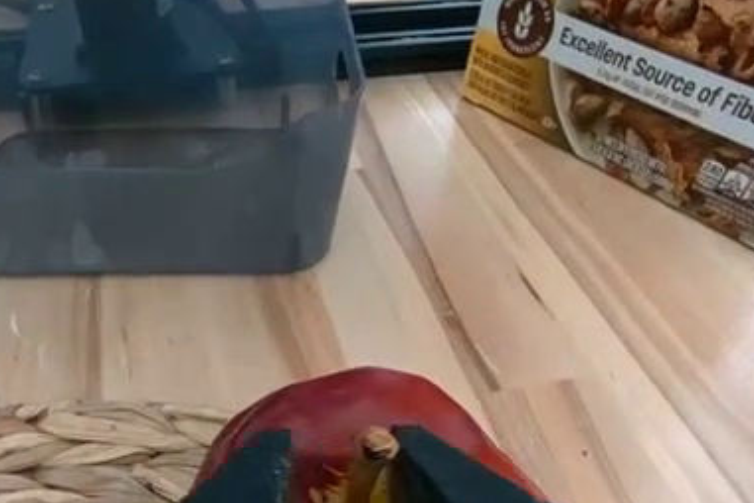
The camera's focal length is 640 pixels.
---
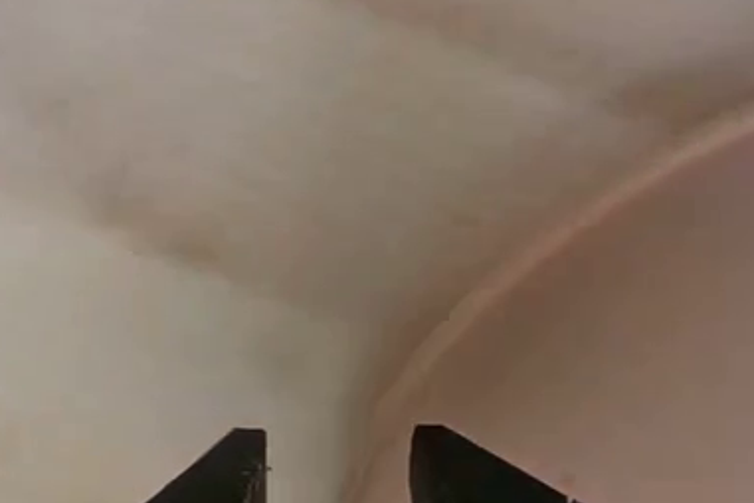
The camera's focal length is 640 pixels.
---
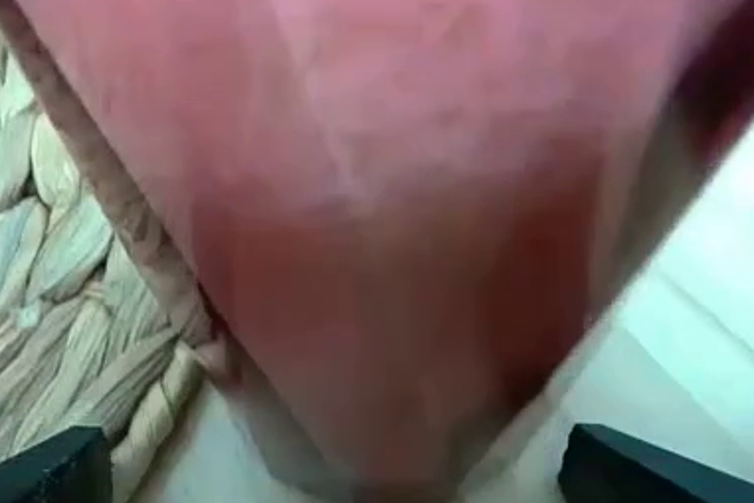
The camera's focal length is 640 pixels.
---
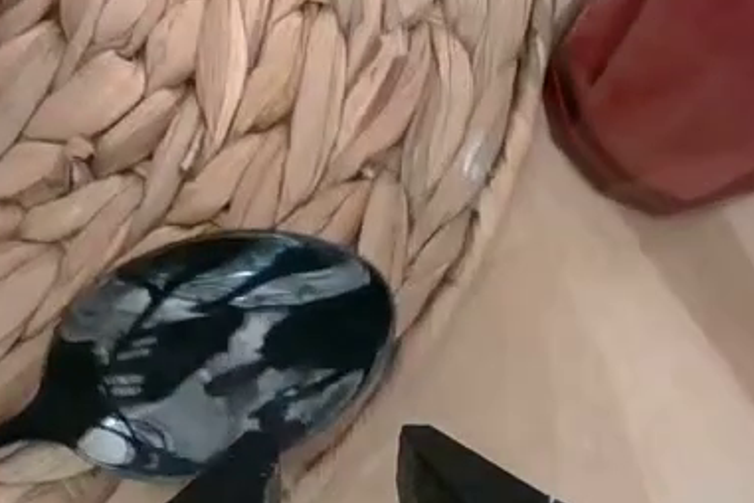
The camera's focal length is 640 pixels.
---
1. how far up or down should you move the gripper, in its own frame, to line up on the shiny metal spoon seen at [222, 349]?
Up: 1.0 cm
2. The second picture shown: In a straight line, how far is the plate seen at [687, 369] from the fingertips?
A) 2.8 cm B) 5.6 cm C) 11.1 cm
B)
